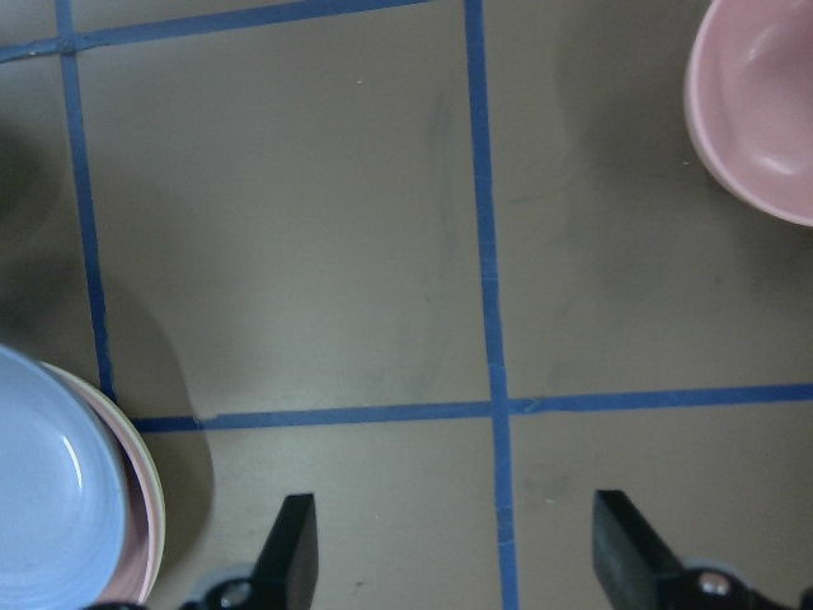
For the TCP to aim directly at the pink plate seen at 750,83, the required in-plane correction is 17 centimetres right and 16 centimetres up.
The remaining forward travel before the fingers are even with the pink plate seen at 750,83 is 16 centimetres.
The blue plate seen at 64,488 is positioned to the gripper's left.
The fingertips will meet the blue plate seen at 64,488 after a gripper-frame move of 24 centimetres left, 8 centimetres down and 22 centimetres forward.
